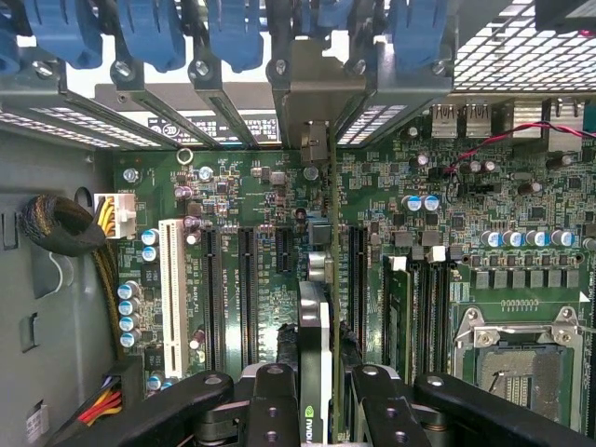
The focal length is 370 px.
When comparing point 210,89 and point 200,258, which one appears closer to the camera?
point 210,89

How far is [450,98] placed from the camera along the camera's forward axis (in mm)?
173

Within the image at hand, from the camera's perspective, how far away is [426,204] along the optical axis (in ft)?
0.654

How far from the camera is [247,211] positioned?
205 millimetres

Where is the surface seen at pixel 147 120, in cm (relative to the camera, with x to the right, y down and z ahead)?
(-5.6, -4.0, 13.7)

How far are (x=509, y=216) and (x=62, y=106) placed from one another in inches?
8.54

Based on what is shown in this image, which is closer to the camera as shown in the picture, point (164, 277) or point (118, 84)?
point (118, 84)

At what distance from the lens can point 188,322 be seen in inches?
8.17

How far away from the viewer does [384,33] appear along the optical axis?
9.0cm

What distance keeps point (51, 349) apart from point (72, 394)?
29 mm

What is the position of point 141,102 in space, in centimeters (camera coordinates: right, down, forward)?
(-4.6, -3.7, 10.7)

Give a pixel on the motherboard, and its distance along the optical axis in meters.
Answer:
(279, 200), 0.205 meters

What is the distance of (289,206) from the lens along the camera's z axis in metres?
0.206

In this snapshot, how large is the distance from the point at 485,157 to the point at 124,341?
224 millimetres

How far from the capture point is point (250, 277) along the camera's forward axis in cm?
20.8

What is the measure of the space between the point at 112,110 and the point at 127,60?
3.3 centimetres

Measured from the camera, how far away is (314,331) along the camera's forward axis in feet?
0.431

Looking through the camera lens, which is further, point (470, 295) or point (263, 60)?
point (470, 295)
